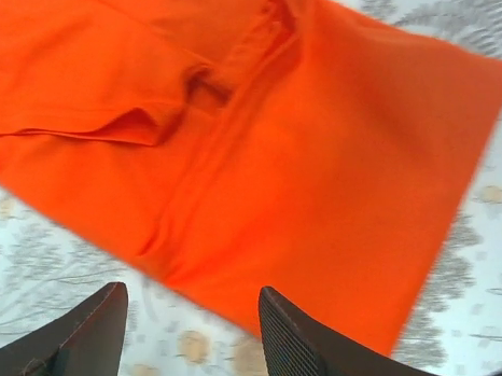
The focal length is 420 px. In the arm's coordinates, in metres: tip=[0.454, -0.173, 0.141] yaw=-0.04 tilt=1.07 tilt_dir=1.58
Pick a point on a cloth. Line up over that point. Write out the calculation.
Cloth: at (246, 140)
Spot straight below the gripper: (210, 309)
Gap right in the image ~ 0.025 m
Gap up in the image ~ 0.106 m
Image right, in the arm's axes = (cos(yaw), sin(yaw)) = (cos(-0.04), sin(-0.04)) = (0.999, -0.040)
Image up, in the arm's axes = (-sin(yaw), cos(yaw)) = (0.040, 0.999)
Move = gap right * image right + gap up * image up = 0.025 * (0.999, -0.040) + 0.106 * (0.040, 0.999) = (0.029, 0.105) m
Target = tip + move = (0.454, -0.173) + (0.029, 0.105) = (0.483, -0.068) m
Distance to move = sqrt(0.029**2 + 0.105**2) = 0.109 m
Lined up already (within 0.02 m)? 0.109 >= 0.02, so no
